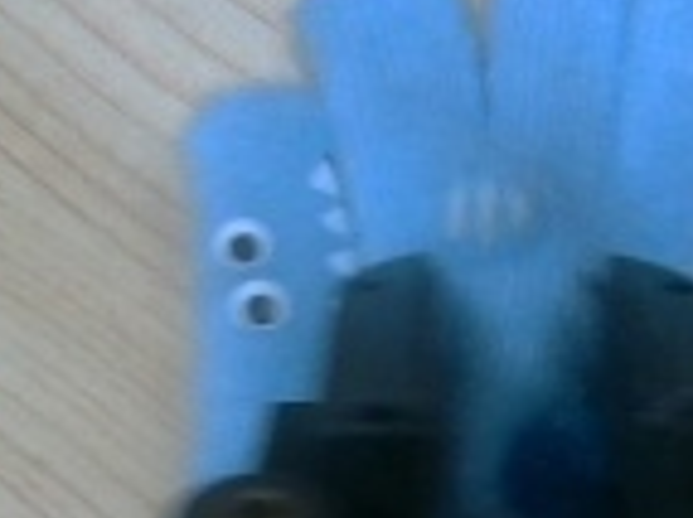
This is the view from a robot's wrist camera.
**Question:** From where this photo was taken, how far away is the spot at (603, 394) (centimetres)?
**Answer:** ~8.5 centimeters.

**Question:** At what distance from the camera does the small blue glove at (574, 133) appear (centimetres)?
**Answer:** ~10.1 centimeters.

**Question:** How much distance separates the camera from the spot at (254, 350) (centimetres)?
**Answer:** ~10.0 centimeters.

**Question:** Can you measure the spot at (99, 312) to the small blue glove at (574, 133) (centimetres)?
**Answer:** ~5.7 centimeters.

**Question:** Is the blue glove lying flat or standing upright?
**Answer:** Lying flat

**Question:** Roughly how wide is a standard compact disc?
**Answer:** About 12 centimetres

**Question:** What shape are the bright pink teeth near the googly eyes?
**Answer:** Triangular, but they're white, not pink

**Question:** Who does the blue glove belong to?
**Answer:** I can't tell from the photo who owns the glove.

